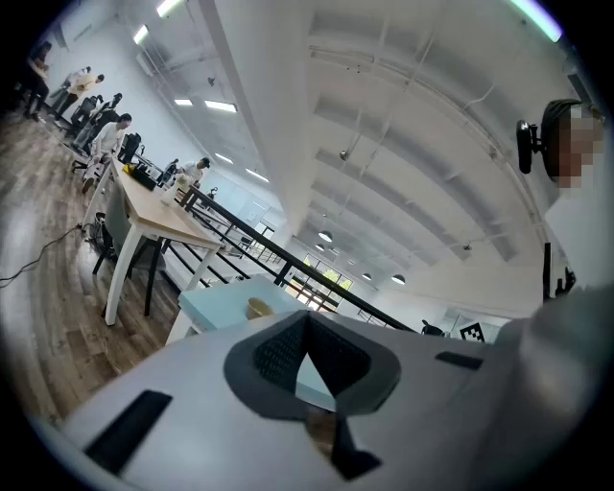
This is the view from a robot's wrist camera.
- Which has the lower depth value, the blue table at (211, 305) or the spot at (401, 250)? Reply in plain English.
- The blue table at (211, 305) sits closer.
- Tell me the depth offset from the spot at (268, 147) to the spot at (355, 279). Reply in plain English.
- Looks like 4.82 m.
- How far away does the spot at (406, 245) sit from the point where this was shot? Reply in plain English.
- Close to 4.81 m.
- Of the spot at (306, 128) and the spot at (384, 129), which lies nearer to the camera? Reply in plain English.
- the spot at (384, 129)
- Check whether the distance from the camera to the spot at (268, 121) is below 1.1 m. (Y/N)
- N
